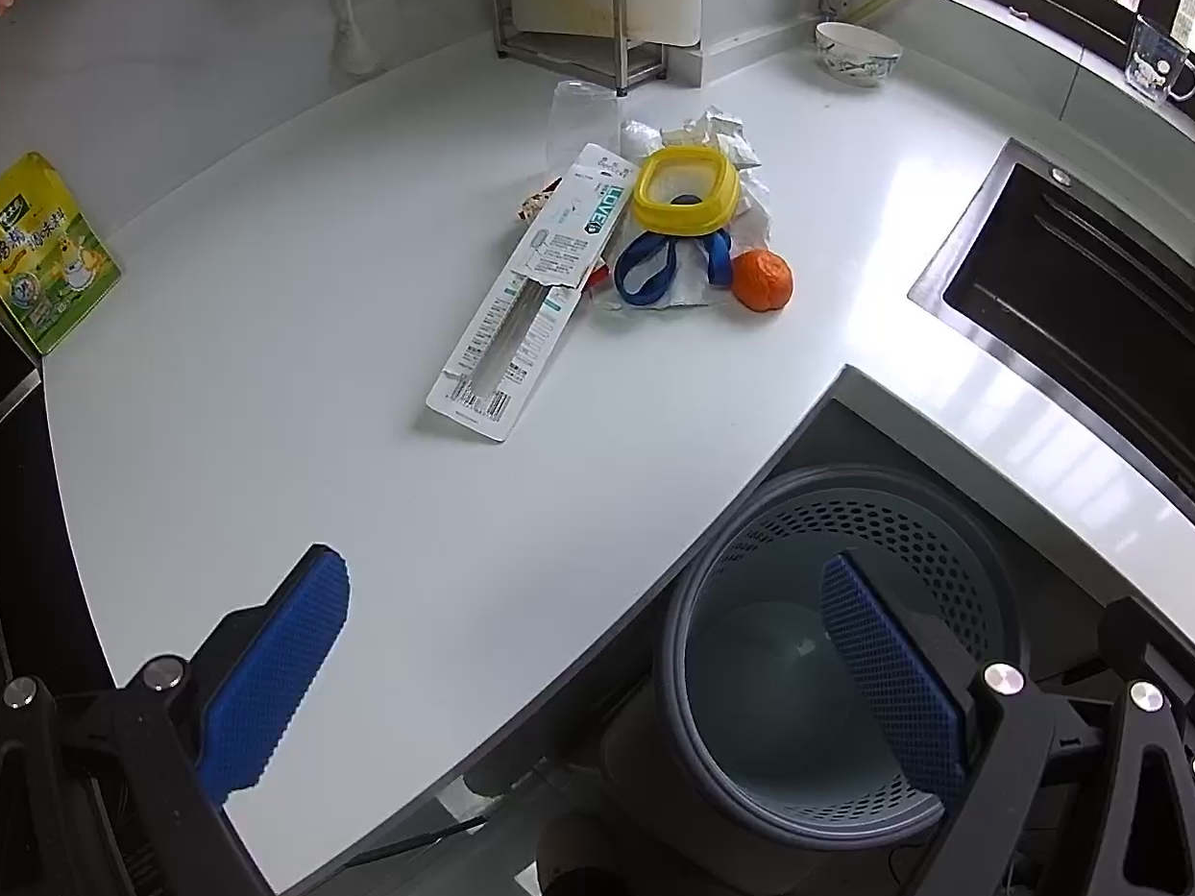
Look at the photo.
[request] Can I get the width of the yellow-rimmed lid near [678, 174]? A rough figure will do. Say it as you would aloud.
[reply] seventy-two millimetres
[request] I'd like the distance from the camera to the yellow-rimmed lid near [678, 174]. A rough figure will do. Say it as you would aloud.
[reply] three hundred eighty-nine millimetres
